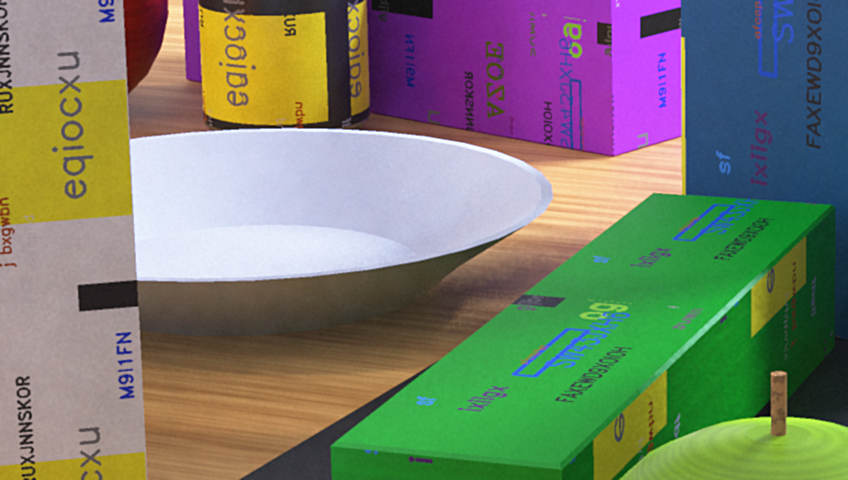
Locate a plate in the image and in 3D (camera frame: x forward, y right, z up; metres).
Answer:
[311, 224], at (0.899, -0.031, 0.004)

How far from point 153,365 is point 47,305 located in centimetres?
24.2

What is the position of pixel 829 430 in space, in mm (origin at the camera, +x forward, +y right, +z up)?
(524, 66, -31)

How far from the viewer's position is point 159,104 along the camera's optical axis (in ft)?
3.53

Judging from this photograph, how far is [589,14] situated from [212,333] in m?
0.22

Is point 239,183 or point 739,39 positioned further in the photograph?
point 239,183

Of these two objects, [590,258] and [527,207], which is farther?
[527,207]

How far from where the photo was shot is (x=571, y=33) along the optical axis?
985 mm

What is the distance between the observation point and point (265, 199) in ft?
2.98

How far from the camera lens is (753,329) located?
0.71m

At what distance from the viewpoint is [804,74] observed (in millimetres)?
784

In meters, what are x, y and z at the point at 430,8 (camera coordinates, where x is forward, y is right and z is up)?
(1.024, 0.002, 0.074)

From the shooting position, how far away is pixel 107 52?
1.766 feet

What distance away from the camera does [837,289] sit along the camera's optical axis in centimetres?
78.9

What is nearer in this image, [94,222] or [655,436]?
[94,222]

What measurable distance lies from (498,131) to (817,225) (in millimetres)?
266

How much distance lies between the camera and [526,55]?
1.00 m

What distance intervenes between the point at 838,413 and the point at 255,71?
31.6 centimetres
